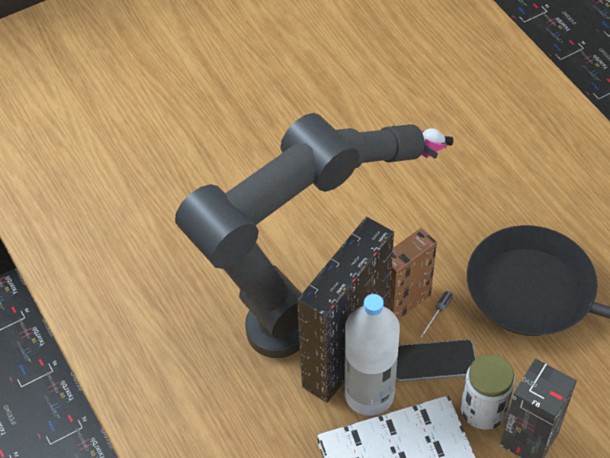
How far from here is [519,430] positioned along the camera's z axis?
2.00 meters

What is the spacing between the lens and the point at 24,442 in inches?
120.89

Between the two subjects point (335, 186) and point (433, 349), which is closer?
point (335, 186)

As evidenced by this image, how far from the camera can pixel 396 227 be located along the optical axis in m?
2.35

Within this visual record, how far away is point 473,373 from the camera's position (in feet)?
6.59

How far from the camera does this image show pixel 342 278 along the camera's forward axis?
6.313ft

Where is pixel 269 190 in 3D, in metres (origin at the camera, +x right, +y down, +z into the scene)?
(-0.055, -0.059, 1.859)

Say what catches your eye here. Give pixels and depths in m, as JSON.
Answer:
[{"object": "jar", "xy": [487, 391], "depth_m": 1.990}, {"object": "phone", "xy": [434, 360], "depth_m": 2.169}]

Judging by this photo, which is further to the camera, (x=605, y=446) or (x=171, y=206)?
(x=171, y=206)

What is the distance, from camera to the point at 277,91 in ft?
8.38

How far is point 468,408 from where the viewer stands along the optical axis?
2065 millimetres

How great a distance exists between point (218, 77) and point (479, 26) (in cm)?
58.5

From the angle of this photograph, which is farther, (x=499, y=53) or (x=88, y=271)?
(x=499, y=53)

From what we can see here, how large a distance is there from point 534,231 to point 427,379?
1.209 feet

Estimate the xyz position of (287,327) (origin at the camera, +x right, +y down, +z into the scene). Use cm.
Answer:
(-3.0, 17.3, 212.1)

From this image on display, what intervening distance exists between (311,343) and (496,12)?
3.408ft

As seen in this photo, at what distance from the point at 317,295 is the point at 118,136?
77.3cm

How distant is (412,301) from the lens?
2215mm
